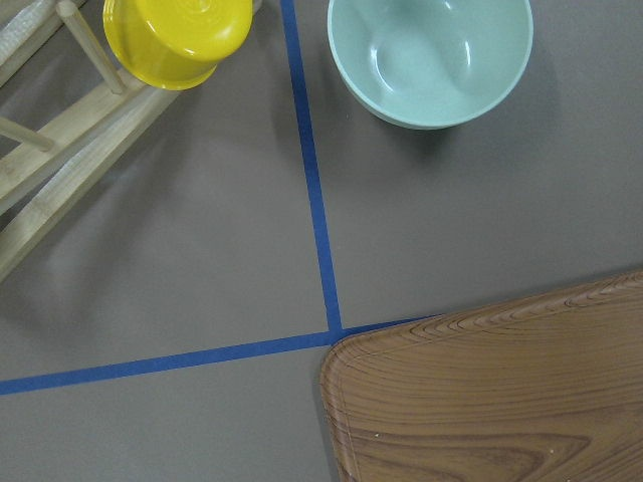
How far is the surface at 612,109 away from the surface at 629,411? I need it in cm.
22.8 centimeters
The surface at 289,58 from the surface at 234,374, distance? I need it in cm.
24.1 centimeters
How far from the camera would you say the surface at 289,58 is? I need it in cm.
35.8 centimeters
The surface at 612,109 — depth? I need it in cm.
36.3 centimeters
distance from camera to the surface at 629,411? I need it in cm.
34.0 centimeters
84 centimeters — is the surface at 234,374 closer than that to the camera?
yes
